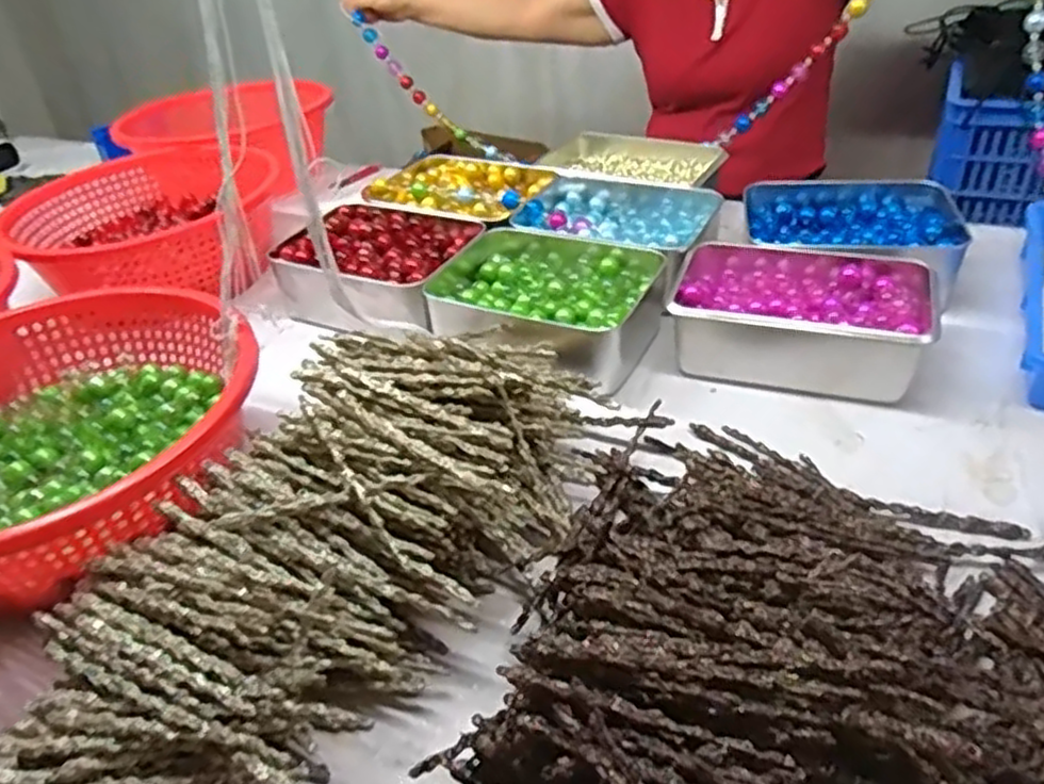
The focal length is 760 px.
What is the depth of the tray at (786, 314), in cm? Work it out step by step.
Edges: (667, 306), (939, 332)
True size ≈ 29.5 cm
Size in pixels = √((939 − 667)² + (332 − 306)²) = 273 px
Distance = focal length × true size ÷ size in pixels = 760 × 29.5 ÷ 273 = 82.1 cm
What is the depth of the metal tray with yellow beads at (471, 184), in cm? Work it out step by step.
Edges: (363, 197), (557, 175)
True size ≈ 27.7 cm
Size in pixels = √((557 − 363)² + (197 − 175)²) = 195 px
Distance = focal length × true size ÷ size in pixels = 760 × 27.7 ÷ 195 = 108.0 cm
